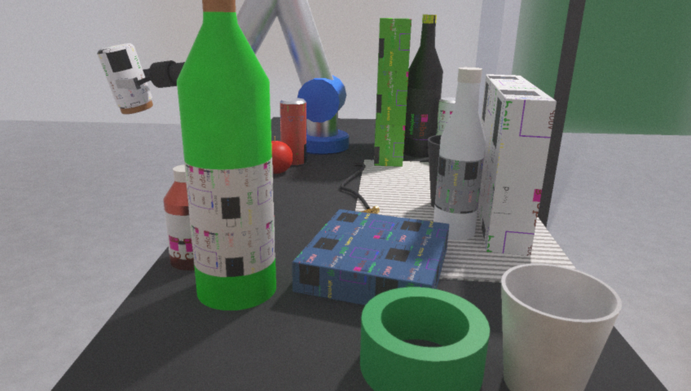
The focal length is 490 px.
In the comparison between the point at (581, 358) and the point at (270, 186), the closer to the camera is the point at (581, 358).
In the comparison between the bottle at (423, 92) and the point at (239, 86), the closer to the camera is the point at (239, 86).
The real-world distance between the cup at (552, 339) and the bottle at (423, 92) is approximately 76.3 centimetres.
